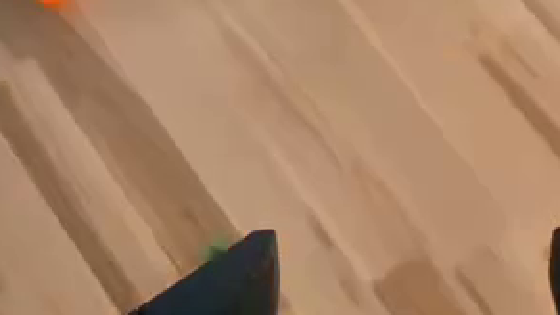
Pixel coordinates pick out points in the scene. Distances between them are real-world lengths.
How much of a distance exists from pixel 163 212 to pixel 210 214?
2.9 centimetres

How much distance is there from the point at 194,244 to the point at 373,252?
4.26 inches

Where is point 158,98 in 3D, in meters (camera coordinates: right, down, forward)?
(-0.074, -0.037, 0.402)

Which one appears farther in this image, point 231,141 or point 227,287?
point 231,141

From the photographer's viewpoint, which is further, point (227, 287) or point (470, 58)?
point (470, 58)

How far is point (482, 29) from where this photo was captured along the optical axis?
363mm

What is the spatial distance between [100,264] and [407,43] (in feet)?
0.76

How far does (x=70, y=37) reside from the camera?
1.375 feet

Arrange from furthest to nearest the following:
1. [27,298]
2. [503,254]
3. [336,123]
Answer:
1. [27,298]
2. [336,123]
3. [503,254]

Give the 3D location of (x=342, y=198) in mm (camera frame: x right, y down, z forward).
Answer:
(38, 25, 372)

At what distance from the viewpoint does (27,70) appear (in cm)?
42.3

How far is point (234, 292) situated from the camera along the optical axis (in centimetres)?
8.2

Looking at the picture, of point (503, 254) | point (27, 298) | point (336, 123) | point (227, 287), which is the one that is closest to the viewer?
point (227, 287)

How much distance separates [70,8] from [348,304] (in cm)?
25.9

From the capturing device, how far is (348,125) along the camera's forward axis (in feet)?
1.23

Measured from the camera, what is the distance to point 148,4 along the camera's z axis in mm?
410

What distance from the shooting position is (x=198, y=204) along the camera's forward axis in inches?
15.35

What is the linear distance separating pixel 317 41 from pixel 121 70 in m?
0.13

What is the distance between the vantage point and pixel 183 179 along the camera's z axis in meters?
0.39

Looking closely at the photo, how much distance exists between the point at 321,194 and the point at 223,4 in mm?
135

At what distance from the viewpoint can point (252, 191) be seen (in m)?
0.38

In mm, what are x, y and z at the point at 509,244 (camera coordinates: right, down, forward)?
(134, 51, 349)

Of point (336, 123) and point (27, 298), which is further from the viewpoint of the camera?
point (27, 298)
